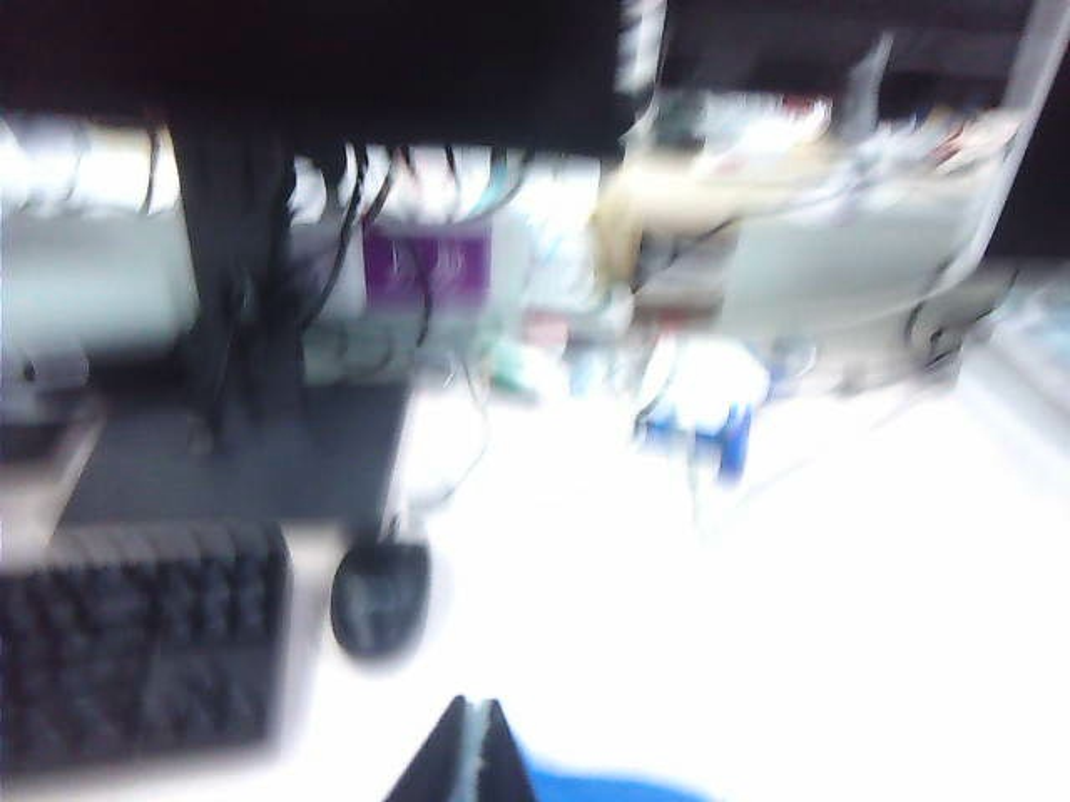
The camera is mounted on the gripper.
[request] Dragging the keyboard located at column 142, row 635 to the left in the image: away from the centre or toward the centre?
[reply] away from the centre
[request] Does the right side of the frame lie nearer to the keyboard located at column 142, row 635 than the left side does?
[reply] no
